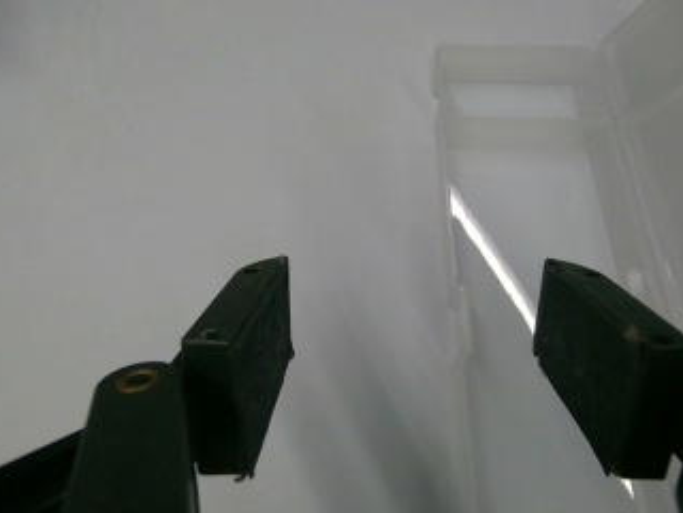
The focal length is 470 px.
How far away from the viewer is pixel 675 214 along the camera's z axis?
187 mm

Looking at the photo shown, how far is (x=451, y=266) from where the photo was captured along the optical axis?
0.589 ft

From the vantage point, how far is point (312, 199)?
198 millimetres

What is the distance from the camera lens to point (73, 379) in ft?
0.560

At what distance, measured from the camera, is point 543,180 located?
7.76 inches

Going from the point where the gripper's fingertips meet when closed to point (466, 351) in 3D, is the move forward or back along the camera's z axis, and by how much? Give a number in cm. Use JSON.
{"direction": "forward", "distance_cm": 5.5}

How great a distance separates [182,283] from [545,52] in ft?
0.678

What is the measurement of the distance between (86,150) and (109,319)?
0.278 ft

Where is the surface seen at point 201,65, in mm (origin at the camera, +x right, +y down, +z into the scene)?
(-70, -96, 236)

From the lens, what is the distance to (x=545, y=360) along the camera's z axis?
0.098 metres

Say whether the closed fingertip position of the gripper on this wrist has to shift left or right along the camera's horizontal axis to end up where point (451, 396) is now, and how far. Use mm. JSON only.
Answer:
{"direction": "right", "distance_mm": 23}

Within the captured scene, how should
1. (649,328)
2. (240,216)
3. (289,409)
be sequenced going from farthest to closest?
(240,216)
(289,409)
(649,328)

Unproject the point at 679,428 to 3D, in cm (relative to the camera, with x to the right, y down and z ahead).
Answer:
(5.1, 2.6, 6.7)

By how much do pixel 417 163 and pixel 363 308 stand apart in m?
0.072

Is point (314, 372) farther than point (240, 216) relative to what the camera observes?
No

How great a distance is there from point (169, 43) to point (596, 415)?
254 millimetres

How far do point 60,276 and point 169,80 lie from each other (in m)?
0.108

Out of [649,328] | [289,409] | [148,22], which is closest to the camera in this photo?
[649,328]

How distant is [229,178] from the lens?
205 mm

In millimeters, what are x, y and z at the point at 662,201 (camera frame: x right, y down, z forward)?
(138, -23, 190)

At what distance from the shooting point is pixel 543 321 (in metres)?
0.100

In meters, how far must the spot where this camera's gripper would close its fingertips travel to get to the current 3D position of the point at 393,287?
0.068

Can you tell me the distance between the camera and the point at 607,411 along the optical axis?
74mm

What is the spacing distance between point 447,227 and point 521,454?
87 mm

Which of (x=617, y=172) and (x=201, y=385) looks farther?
(x=617, y=172)

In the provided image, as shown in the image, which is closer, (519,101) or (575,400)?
(575,400)

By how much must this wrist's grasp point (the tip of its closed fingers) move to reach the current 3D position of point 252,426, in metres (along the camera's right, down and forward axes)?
(-0.030, 0.021, -0.034)
